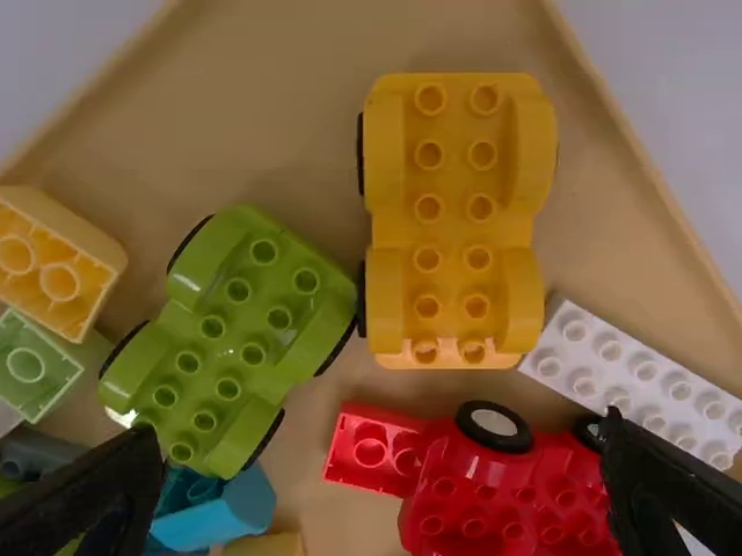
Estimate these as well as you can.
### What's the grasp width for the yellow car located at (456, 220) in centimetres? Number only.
5.1

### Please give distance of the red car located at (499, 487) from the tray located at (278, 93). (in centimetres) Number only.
15.1

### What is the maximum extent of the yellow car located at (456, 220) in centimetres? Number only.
9.4

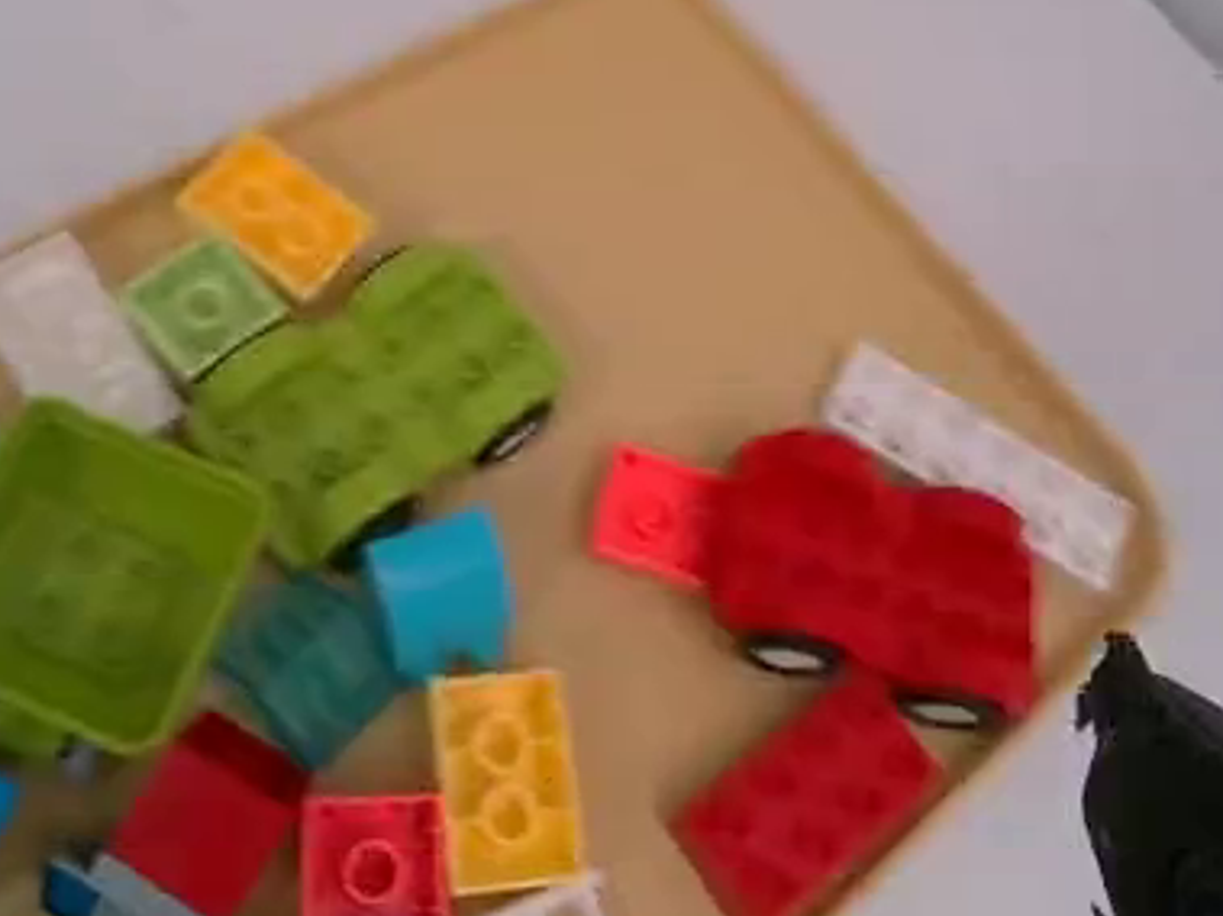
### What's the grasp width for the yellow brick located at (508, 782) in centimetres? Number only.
3.3

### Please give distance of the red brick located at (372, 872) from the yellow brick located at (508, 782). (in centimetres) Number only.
3.7

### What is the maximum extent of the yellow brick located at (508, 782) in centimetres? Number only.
4.8

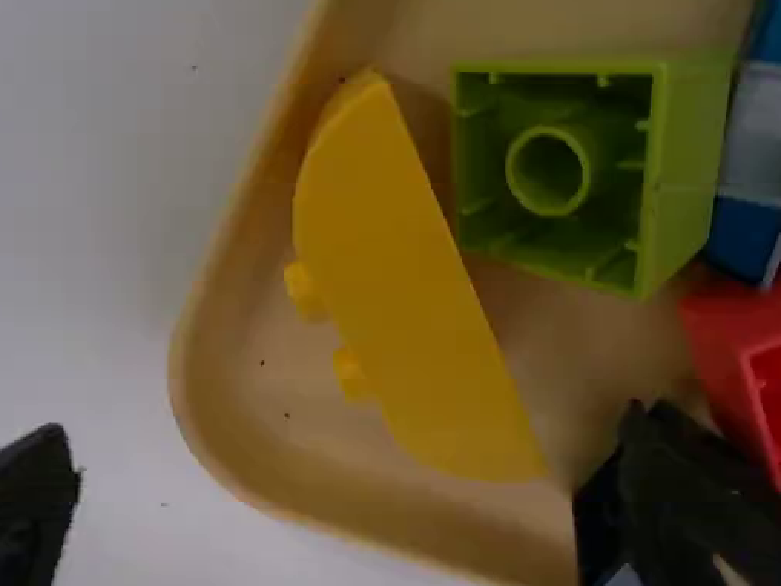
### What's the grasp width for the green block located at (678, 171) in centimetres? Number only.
4.0

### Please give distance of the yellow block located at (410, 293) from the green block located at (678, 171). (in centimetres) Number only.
4.0

